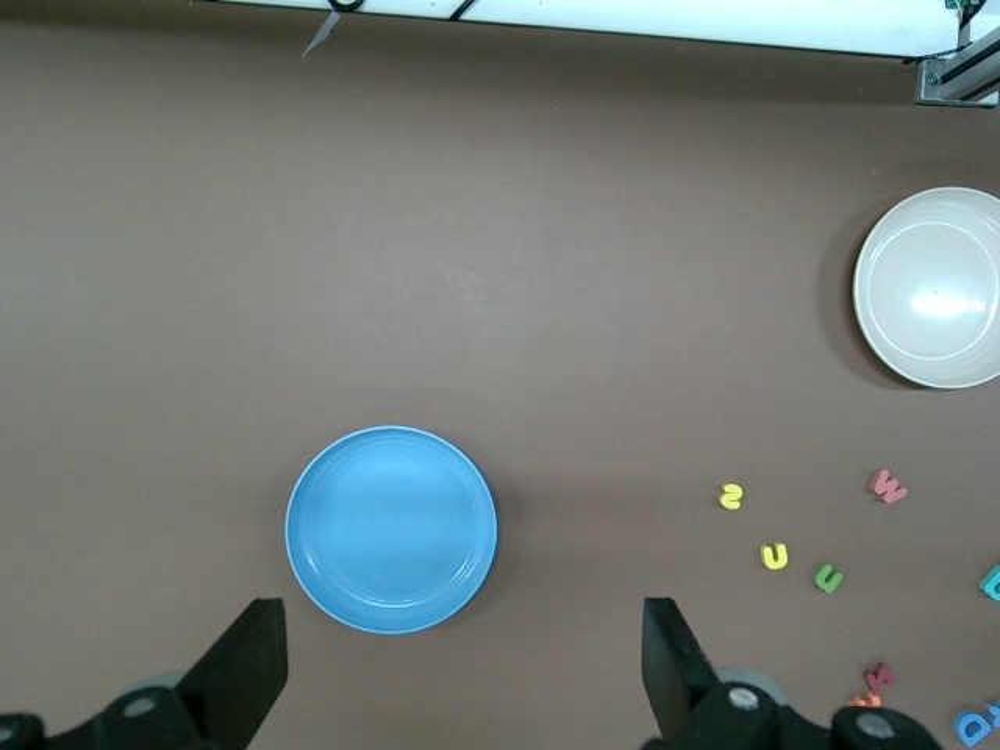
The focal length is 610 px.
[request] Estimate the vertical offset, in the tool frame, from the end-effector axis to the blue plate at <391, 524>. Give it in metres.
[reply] Down by 0.113 metres.
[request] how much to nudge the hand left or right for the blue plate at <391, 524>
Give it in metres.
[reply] Left by 0.101 metres.
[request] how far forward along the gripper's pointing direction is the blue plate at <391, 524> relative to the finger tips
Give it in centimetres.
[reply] 41.6 centimetres.
